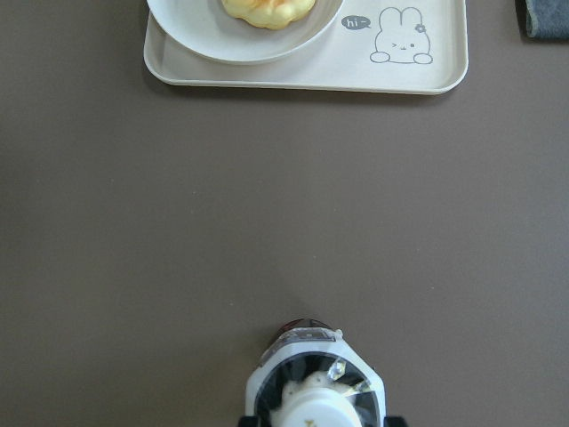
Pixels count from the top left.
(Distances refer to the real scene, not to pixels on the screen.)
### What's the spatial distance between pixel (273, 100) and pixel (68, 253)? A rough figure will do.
0.23 m

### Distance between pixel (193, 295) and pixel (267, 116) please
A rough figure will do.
0.18 m

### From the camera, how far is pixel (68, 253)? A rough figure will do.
0.37 m

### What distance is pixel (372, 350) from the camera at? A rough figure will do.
0.34 m

